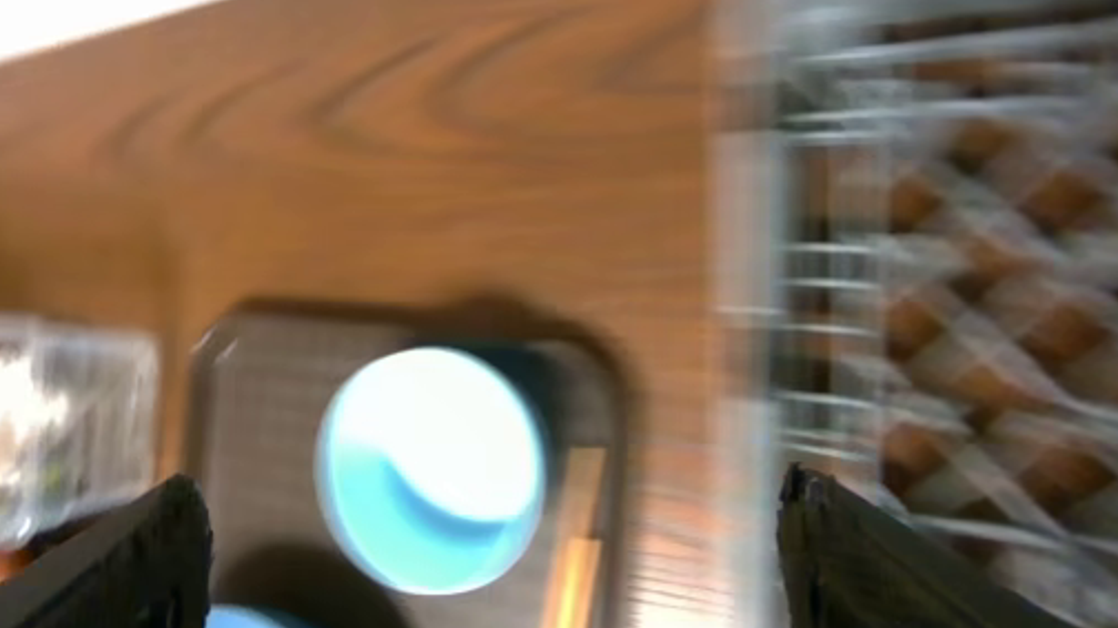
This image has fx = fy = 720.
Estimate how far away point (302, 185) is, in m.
0.478
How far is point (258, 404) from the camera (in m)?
0.477
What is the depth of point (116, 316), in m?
0.550
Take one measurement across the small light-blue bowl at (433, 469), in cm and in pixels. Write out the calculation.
True size ~ 12.5 cm
Opposite edges: (431, 347), (431, 593)
Size in pixels = 593 - 347 = 246 px
